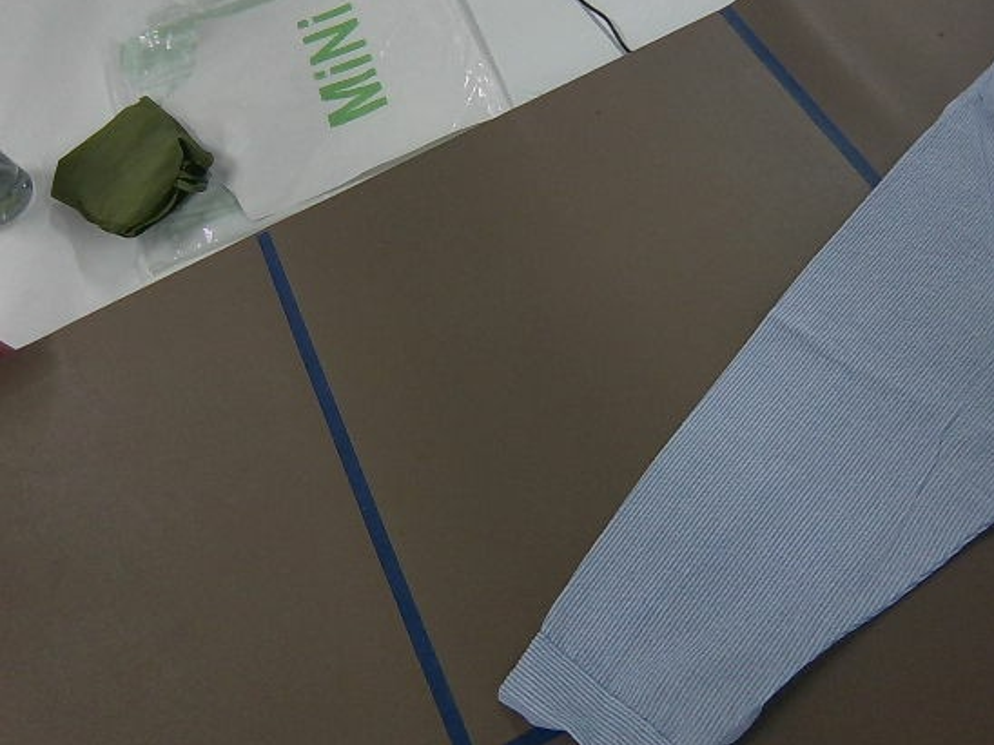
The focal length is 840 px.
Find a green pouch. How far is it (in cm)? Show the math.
Location: (127, 174)
Edges: (80, 214), (187, 130)
Apparent size = sqrt((187 - 80)^2 + (214 - 130)^2) = 136 px
Physical size ≈ 11.8 cm
Depth = focal length * physical size / apparent size = 840 * 11.8 / 136 = 72.9 cm
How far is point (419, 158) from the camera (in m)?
0.64
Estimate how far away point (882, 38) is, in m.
0.64
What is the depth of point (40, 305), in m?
0.75
